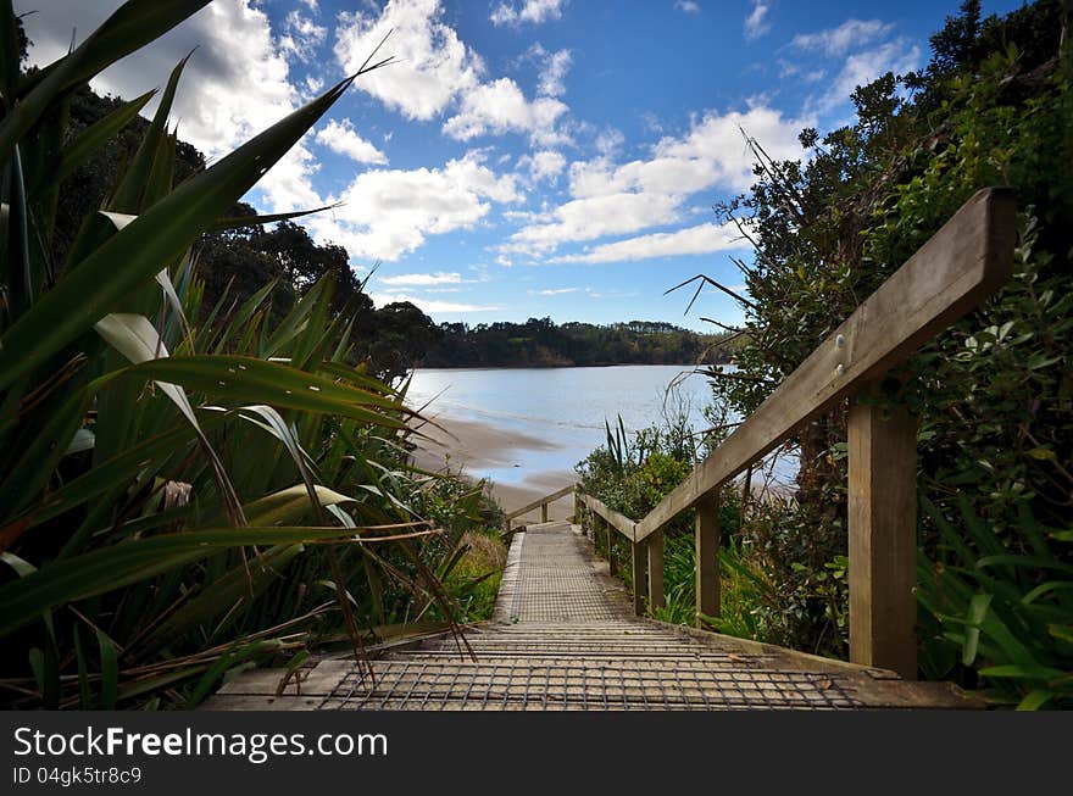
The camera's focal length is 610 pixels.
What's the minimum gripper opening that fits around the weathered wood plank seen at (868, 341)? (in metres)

About 0.17 metres across.

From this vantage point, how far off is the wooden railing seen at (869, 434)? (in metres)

1.68 metres, roughly.

